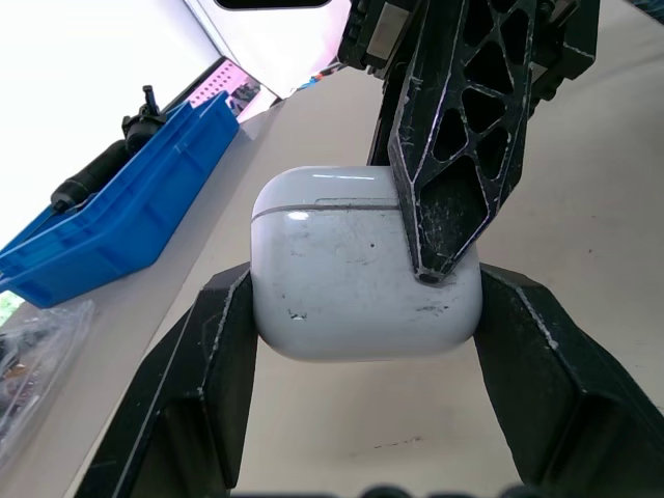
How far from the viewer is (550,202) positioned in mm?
202

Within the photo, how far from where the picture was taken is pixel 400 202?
0.279 feet

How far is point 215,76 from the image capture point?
1099mm

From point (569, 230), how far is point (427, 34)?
135mm

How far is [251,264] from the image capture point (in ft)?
0.290

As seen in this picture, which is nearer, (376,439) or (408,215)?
(408,215)

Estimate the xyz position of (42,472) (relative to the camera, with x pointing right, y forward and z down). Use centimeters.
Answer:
(-18.6, 25.8, 14.3)

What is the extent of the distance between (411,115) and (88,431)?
0.294m

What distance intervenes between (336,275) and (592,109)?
23.4 cm

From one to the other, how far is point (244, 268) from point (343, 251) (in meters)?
0.026

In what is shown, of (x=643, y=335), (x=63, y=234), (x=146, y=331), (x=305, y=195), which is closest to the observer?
(x=305, y=195)

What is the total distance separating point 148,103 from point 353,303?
0.593 meters

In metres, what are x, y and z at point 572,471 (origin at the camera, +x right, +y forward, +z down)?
(0.038, 0.064, 0.035)

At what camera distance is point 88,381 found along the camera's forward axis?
0.314 m

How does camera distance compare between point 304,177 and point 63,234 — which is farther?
point 63,234

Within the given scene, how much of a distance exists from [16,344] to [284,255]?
0.384 metres

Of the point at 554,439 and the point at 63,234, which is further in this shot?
the point at 63,234

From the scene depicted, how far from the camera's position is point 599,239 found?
17.4cm

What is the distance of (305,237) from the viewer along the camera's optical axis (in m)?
0.082

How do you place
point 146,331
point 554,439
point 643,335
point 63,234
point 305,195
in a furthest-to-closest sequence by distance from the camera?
1. point 63,234
2. point 146,331
3. point 643,335
4. point 305,195
5. point 554,439

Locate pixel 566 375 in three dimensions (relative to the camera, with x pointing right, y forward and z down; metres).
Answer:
(0.035, 0.061, 0.019)

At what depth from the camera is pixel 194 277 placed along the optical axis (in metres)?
0.353

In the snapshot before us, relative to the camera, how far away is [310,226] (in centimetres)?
8.3
